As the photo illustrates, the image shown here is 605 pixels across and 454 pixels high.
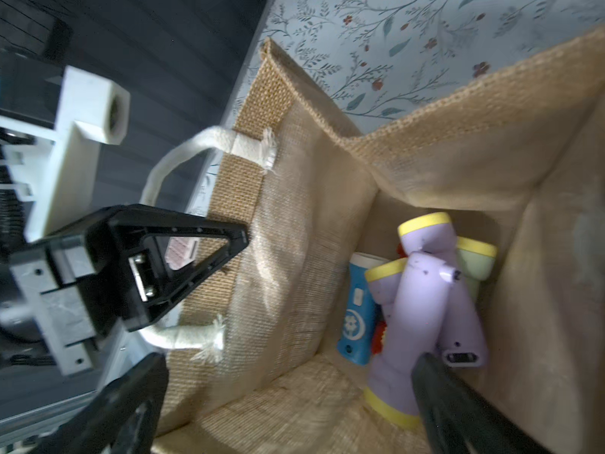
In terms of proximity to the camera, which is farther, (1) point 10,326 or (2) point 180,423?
(2) point 180,423

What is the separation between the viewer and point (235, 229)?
17.5cm

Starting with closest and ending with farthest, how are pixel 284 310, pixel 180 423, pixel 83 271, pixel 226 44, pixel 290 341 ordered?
pixel 83 271, pixel 180 423, pixel 284 310, pixel 290 341, pixel 226 44

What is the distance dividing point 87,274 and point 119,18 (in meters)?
0.48

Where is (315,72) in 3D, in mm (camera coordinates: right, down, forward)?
(21, -235, 413)

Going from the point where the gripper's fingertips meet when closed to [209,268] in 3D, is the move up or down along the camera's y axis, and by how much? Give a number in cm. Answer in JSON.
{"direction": "up", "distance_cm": 2.3}

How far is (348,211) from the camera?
0.28m

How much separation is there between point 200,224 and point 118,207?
0.05 metres

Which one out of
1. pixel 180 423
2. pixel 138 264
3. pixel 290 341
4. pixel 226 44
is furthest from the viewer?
pixel 226 44

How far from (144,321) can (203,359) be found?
0.06 m

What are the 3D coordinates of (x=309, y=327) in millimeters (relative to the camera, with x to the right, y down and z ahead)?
(7, 102, 280)

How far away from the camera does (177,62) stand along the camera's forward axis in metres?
0.48

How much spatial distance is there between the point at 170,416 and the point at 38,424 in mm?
635

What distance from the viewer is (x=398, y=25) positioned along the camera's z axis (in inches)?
13.88

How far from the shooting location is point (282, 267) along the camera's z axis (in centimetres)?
20.8

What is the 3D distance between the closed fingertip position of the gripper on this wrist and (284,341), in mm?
162

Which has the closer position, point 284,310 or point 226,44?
point 284,310

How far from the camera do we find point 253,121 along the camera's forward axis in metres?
0.17

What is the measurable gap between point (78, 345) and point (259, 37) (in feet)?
1.82

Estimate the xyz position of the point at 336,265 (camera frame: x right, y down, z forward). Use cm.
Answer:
(3.8, 4.0, 28.8)

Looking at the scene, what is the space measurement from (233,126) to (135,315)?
120 mm

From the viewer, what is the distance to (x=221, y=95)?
0.56 m

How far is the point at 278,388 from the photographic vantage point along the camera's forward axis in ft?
0.81

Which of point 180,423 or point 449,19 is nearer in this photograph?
point 180,423

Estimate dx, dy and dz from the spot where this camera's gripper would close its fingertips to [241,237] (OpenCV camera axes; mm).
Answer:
(-41, -43, 83)

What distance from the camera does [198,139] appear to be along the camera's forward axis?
0.17m

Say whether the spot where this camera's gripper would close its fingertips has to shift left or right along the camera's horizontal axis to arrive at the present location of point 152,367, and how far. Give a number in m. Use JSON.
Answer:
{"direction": "left", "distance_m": 0.049}
